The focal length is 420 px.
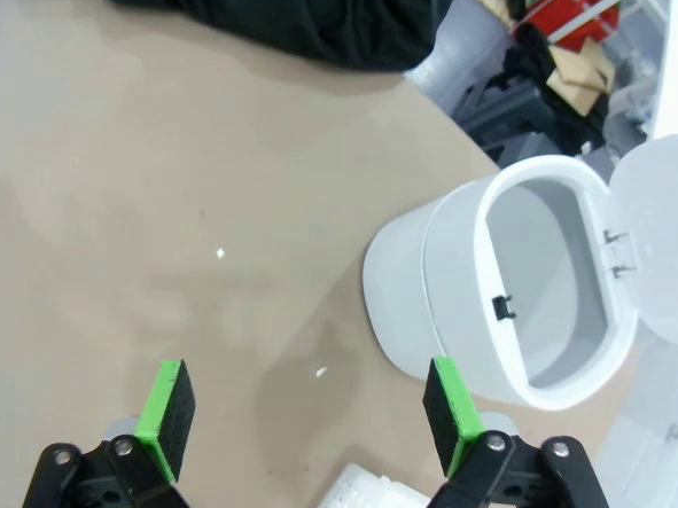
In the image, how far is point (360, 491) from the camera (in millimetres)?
260

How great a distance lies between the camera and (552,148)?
107.1cm

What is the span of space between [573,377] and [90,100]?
369 mm

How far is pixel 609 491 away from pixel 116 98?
1.62 m

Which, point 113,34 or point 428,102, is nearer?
point 113,34

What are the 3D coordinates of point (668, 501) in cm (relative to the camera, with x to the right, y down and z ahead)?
(102.1, 75.5, 82.0)

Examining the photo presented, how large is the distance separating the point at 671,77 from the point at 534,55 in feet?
1.81

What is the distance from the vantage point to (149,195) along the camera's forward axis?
26.2cm

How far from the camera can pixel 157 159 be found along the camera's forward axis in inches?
10.48

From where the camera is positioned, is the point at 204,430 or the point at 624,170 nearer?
the point at 624,170

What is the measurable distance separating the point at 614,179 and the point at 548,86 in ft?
3.40

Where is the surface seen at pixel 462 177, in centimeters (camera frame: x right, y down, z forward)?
(10.7, -6.7, 34.7)

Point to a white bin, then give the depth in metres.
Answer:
(495, 295), 0.182 metres

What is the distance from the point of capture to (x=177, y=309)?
0.847ft

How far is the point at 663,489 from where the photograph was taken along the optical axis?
0.87m

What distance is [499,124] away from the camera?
1.23 metres

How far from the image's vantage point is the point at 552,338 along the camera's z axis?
10.59 inches

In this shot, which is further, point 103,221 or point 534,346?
point 534,346
